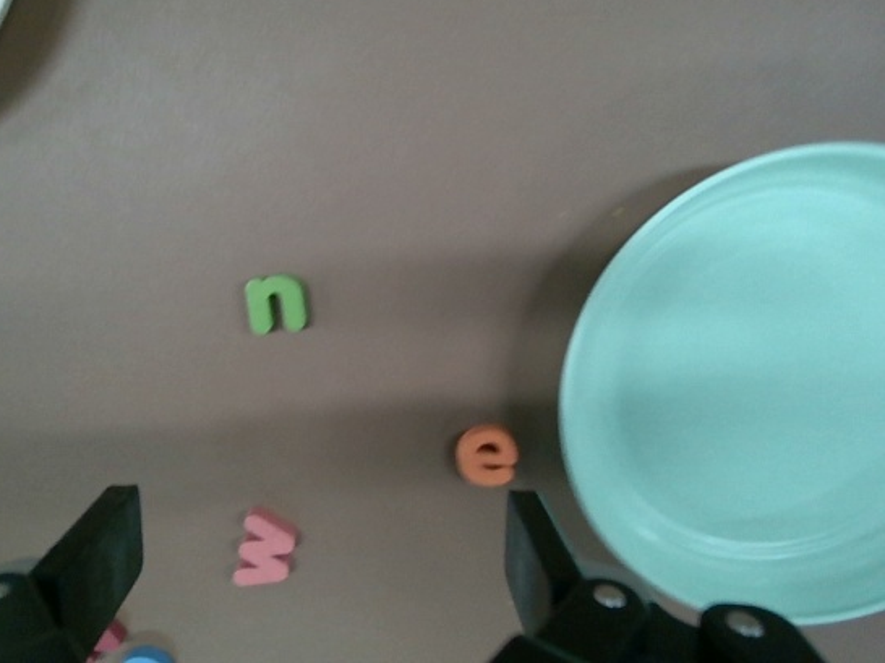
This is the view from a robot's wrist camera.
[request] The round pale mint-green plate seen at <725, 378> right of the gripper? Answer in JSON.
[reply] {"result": true}
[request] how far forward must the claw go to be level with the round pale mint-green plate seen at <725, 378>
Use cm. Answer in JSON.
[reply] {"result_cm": 10.3}
